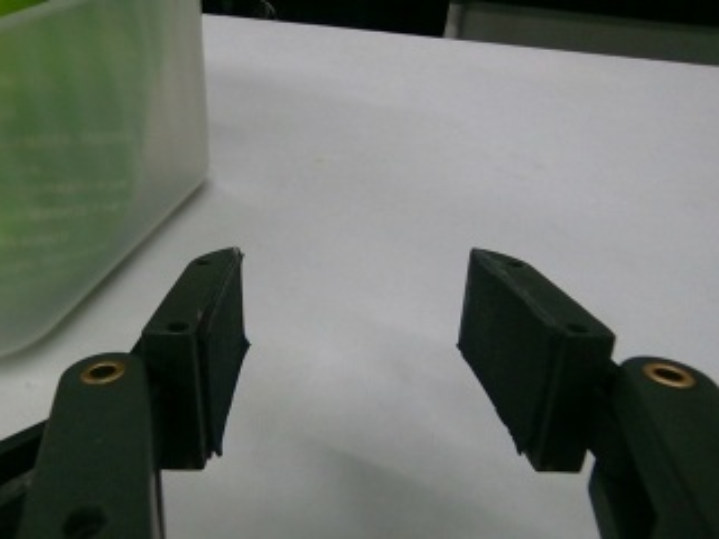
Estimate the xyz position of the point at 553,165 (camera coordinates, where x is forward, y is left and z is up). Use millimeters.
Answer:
(245, -93, 50)

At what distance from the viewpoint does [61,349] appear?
0.147 metres

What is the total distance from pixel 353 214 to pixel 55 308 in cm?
11.8

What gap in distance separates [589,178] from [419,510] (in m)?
0.180

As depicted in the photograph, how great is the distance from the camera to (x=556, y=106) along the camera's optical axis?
293 millimetres

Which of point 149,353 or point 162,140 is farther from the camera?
point 162,140

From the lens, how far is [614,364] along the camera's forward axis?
76 mm

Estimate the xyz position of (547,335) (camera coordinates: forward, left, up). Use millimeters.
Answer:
(76, -28, -10)

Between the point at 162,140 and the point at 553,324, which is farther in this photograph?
the point at 162,140

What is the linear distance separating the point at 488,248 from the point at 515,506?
0.099m

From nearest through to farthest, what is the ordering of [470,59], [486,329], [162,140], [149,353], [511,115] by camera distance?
1. [149,353]
2. [486,329]
3. [162,140]
4. [511,115]
5. [470,59]

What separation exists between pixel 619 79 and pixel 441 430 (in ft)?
0.942

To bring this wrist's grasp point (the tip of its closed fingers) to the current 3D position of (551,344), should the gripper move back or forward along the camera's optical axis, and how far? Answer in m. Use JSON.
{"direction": "back", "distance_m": 0.037}

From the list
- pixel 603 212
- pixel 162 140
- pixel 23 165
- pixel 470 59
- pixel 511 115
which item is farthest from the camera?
pixel 470 59

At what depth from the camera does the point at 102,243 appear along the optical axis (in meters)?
0.156

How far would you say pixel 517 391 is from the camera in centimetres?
8.5

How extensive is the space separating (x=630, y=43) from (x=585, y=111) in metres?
1.386

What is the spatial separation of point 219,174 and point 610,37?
153.7 centimetres

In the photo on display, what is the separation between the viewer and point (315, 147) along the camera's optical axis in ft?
0.814

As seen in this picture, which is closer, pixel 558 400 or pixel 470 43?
pixel 558 400

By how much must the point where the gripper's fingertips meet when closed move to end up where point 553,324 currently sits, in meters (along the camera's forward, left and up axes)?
(-0.036, -0.031, -0.002)

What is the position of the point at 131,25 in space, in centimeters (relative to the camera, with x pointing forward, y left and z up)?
(13.8, 6.8, 7.2)

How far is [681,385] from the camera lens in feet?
0.231

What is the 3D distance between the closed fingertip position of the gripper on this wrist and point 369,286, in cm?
6.4

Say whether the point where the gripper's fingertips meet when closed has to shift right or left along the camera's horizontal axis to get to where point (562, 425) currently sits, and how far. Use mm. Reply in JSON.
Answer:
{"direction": "right", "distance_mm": 34}

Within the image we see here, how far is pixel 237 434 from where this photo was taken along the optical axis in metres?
0.131

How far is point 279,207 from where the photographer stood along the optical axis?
20.8 centimetres
